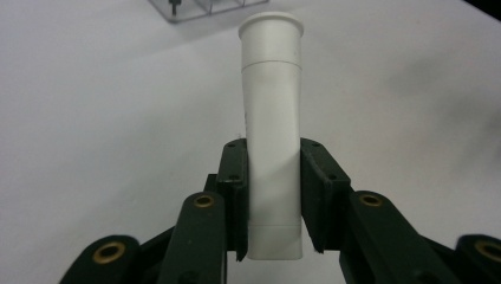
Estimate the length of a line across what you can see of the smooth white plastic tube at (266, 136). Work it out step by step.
Real size: about 1.8 cm
Endpoints: (246, 136), (299, 136)
Size in the image = 299 - 246 = 53 px
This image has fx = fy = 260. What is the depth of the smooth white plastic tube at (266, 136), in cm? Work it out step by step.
Depth = focal length * real size / size in the image = 260 * 1.8 / 53 = 8.8 cm
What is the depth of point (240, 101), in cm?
19.8
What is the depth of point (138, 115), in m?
0.172
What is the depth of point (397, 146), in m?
0.204
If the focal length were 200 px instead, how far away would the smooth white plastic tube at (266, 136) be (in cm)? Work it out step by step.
Depth = focal length * real size / size in the image = 200 * 1.8 / 53 = 6.8 cm
